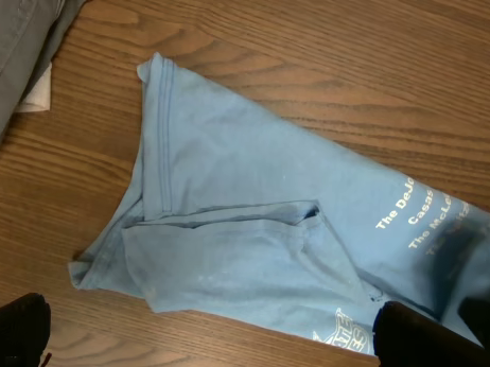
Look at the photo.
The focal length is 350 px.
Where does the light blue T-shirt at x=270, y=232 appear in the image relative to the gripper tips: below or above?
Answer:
above
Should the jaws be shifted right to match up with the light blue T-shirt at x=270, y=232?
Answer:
yep
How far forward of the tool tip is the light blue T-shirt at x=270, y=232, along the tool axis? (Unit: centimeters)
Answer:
18.6
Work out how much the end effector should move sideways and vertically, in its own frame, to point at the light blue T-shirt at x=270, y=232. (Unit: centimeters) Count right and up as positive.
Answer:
(5.0, -9.4)
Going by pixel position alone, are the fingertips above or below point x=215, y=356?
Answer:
above
